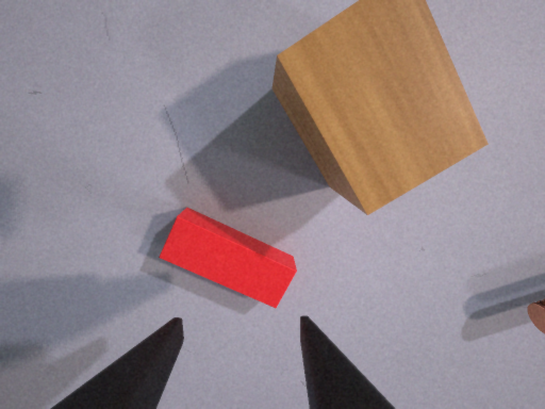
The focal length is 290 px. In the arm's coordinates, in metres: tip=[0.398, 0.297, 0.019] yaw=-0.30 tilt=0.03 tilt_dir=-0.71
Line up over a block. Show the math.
Block: at (229, 257)
Going straight down, the gripper lands at: (249, 265)
Gap right in the picture ≈ -0.008 m
Gap up in the picture ≈ 0.004 m
Picture right, in the arm's axes = (cos(yaw), sin(yaw)) = (cos(-0.30), sin(-0.30)) = (0.955, -0.296)
Picture up, in the arm's axes = (-sin(yaw), cos(yaw)) = (0.296, 0.955)
Move = gap right * picture right + gap up * picture up = -0.008 * (0.955, -0.296) + 0.004 * (0.296, 0.955) = (-0.006, 0.006) m
New position = tip + move = (0.398, 0.297) + (-0.006, 0.006) = (0.392, 0.303) m
Length of the move = sqrt((-0.006)^2 + 0.006^2) = 0.008 m
Lined up before moving (within 0.02 m)? 0.008 < 0.02, so yes
